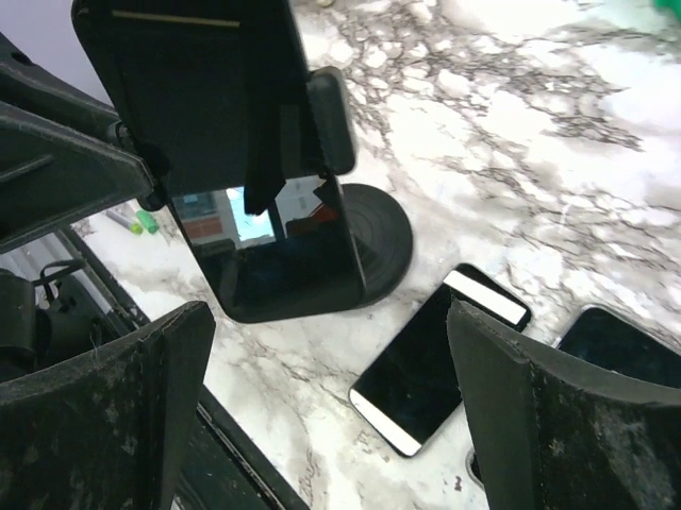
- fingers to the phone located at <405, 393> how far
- 0.193 metres
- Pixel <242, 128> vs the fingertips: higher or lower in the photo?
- higher
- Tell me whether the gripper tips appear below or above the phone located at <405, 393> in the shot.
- above
